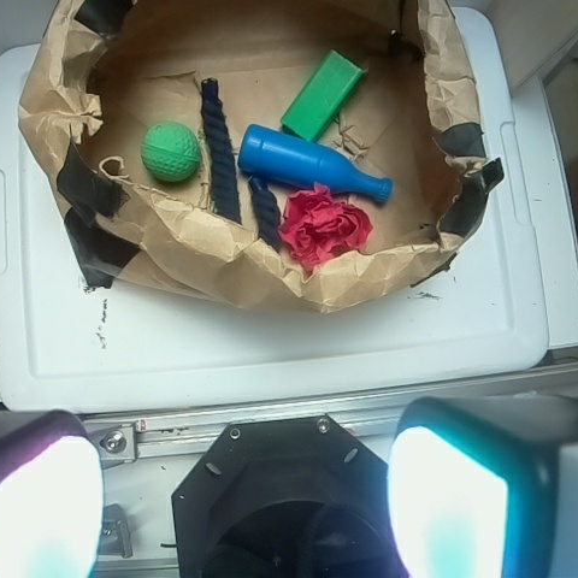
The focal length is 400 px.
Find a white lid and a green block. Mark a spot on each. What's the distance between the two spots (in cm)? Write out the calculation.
White lid: at (264, 342), depth ≈ 28.8 cm
Green block: at (323, 96), depth ≈ 28.1 cm
Offset across the image ≈ 18.2 cm
Depth offset = 28.8 - 28.1 = 0.7 cm
Distance = √(offset across the image² + depth offset²) = √(18.2² + 0.7²) = 18.2 cm
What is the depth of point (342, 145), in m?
0.300
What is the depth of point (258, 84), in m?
0.305
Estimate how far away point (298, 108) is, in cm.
28.6
